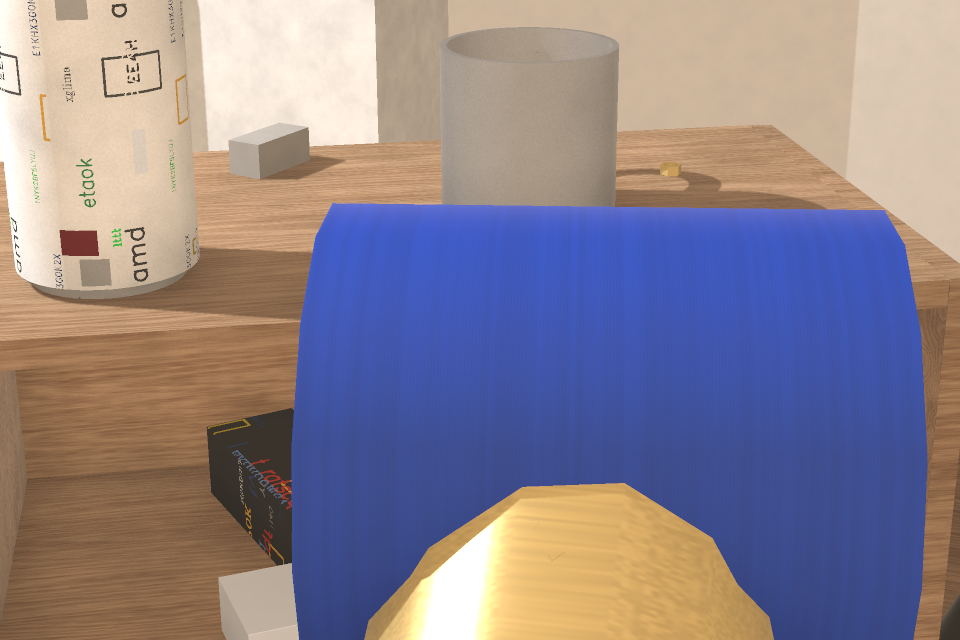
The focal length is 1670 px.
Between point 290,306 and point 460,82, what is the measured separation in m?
0.140

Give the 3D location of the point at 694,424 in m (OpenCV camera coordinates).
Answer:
(0.037, 0.018, 0.289)

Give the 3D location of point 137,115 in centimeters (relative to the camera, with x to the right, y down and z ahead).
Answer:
(-13.6, -8.1, 66.1)

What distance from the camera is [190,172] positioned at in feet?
2.286

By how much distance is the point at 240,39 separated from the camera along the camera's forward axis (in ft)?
8.378

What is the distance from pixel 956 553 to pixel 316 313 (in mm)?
2654

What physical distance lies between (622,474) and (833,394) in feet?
0.129

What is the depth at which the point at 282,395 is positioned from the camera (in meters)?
0.956

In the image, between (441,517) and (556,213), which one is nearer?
(441,517)

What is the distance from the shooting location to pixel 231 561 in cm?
85.7

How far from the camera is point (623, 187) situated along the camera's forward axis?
2.738 feet

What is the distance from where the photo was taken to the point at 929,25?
370.9cm

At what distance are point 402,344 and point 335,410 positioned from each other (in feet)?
0.055

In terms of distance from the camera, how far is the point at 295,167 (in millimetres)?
872

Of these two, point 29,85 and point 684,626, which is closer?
point 684,626

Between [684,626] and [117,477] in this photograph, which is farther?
[117,477]

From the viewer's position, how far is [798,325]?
11.58 inches
